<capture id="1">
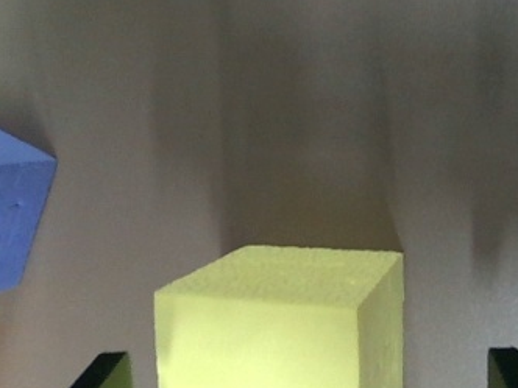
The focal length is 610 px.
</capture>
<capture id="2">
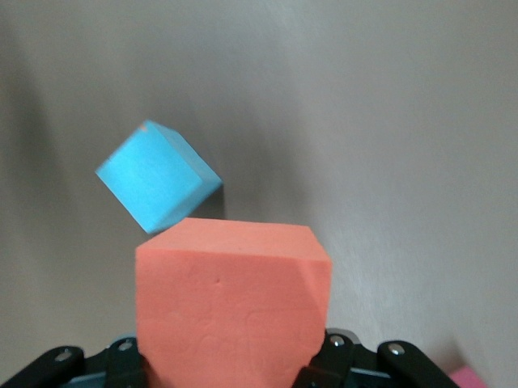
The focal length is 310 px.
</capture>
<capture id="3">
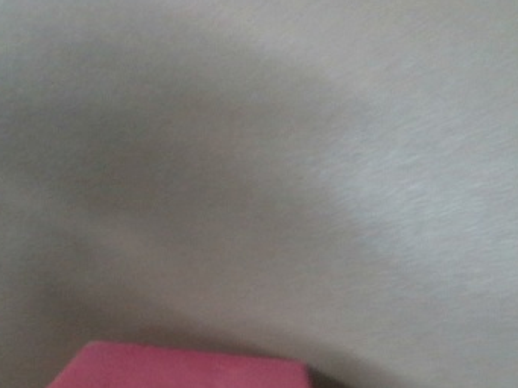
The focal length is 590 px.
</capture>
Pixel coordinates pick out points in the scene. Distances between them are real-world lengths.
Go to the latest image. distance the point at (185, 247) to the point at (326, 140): 0.045 m
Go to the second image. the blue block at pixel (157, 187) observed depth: 0.228 m
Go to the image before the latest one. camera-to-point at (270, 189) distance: 0.276 m
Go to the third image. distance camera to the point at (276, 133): 0.152 m
